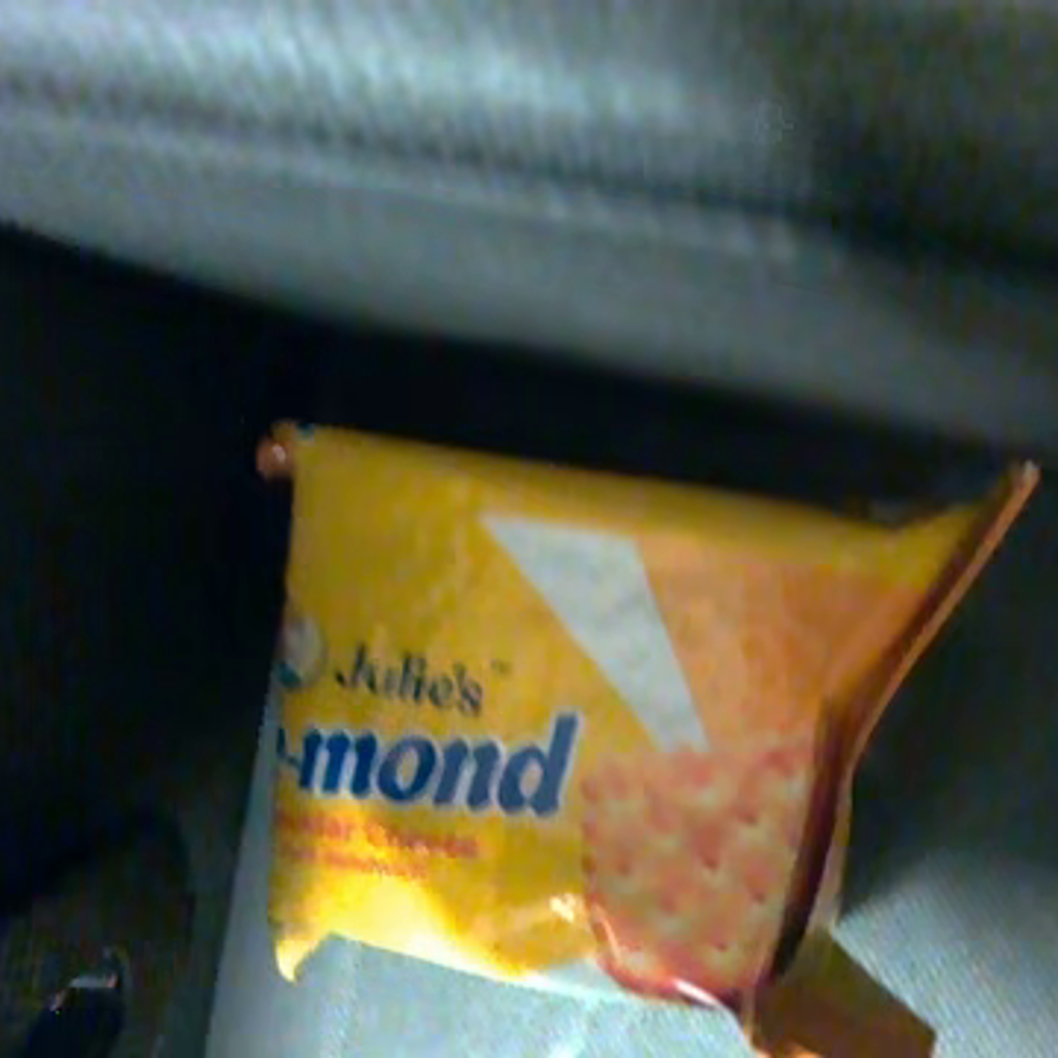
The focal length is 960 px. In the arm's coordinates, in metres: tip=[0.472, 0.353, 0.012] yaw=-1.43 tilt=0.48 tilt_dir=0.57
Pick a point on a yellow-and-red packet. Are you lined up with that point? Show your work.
Yellow-and-red packet: at (601, 650)
Where the gripper would land: (633, 874)
Offset right in the image ≈ 0.000 m
Offset up in the image ≈ 0.023 m
Image right, in the arm's axes = (cos(yaw), sin(yaw)) = (cos(-1.43), sin(-1.43)) = (0.140, -0.990)
Image up, in the arm's axes = (-sin(yaw), cos(yaw)) = (0.990, 0.140)
Move = offset right × image right + offset up × image up = 0.000 × (0.140, -0.990) + 0.023 × (0.990, 0.140) = (0.023, 0.003) m
Target = tip + move = (0.472, 0.353) + (0.023, 0.003) = (0.495, 0.356) m
Distance to move = √(0.023² + 0.003²) = 0.023 m
Lined up (within 0.02 m)? 0.023 ≥ 0.02, so no
